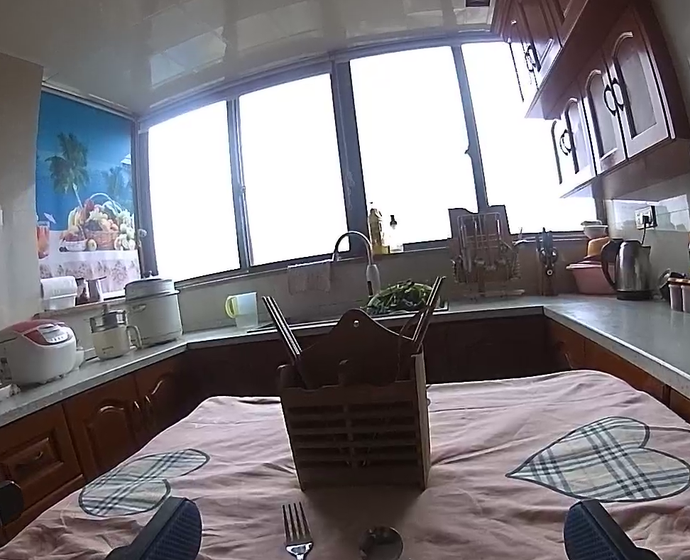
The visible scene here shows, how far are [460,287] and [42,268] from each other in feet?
6.504

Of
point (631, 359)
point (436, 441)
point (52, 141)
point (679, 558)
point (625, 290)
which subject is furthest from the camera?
point (52, 141)

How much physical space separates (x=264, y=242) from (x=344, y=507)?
2211mm

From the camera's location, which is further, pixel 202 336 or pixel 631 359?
pixel 202 336

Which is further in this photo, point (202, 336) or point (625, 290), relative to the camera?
point (202, 336)

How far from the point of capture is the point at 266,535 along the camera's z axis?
0.350 meters

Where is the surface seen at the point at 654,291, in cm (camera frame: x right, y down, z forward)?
(114.3, -1.6, 134.0)

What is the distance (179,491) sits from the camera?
17.63 inches

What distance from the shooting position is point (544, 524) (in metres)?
0.296

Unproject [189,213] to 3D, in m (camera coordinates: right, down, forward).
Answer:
(-0.964, -0.446, 2.599)

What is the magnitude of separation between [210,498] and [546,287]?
170.5 centimetres

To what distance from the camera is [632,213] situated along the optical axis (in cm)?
168.1

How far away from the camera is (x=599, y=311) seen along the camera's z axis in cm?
113.8

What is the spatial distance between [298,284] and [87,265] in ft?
3.855

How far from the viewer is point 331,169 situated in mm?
2405

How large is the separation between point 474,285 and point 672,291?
3.055 ft

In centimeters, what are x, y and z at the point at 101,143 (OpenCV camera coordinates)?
(-145.1, -89.3, 225.6)

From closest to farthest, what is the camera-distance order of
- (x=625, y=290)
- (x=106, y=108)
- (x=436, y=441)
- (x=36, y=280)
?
(x=436, y=441), (x=625, y=290), (x=36, y=280), (x=106, y=108)

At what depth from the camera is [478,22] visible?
6.650 feet

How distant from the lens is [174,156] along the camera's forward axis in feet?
8.593

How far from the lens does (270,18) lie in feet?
6.153

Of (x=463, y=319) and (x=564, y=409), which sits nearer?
(x=564, y=409)

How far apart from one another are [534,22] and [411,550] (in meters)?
1.845
